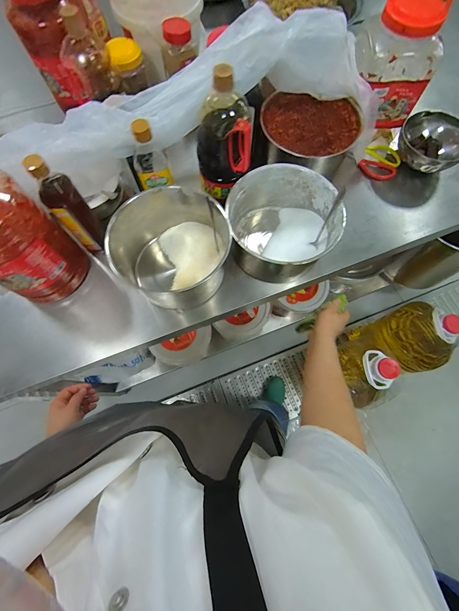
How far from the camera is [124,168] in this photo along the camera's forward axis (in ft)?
2.034

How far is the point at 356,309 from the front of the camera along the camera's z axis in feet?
4.564

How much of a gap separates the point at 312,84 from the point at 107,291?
65.0 cm

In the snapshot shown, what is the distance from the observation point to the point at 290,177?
23.82 inches

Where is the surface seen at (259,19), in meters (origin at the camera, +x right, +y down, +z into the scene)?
(0.054, -0.512, 0.488)

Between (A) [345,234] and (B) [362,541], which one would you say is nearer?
(B) [362,541]

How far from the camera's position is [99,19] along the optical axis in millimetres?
757

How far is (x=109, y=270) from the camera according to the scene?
64.8cm

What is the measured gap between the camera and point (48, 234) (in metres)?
0.517

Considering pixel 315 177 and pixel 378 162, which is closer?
pixel 315 177

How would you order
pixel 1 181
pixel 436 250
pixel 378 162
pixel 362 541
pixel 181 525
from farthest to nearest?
1. pixel 436 250
2. pixel 378 162
3. pixel 1 181
4. pixel 181 525
5. pixel 362 541

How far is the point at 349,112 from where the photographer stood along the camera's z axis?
64.7cm

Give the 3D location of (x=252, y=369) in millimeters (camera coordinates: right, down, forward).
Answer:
(111, 318, 1347)

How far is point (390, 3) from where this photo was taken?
547mm

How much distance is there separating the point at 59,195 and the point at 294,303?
2.611 ft

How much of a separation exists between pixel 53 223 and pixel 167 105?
310mm

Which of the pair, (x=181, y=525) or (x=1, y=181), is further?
(x=1, y=181)

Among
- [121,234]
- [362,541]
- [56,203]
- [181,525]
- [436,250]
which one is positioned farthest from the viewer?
[436,250]

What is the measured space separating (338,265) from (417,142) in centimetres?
41.4

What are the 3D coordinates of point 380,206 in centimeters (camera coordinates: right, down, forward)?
(39.3, -25.7, 70.8)

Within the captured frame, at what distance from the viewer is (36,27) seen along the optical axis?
1.923 feet

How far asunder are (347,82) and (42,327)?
888 millimetres

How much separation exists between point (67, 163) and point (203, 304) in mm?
378
